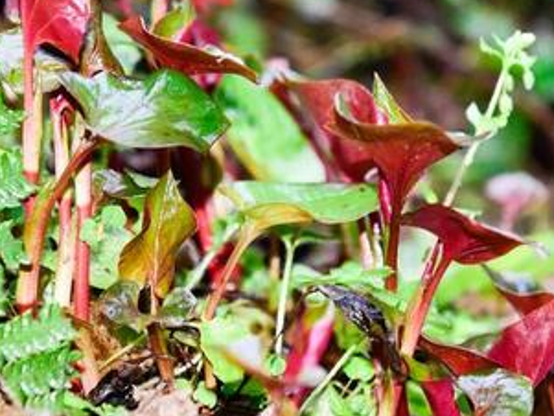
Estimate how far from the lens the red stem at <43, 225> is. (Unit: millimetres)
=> 372
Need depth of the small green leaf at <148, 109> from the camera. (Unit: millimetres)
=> 373
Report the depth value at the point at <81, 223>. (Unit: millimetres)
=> 382
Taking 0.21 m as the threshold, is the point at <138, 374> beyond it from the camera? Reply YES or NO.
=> YES.
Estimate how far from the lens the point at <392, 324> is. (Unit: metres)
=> 0.373
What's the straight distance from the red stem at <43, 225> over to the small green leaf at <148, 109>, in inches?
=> 1.5
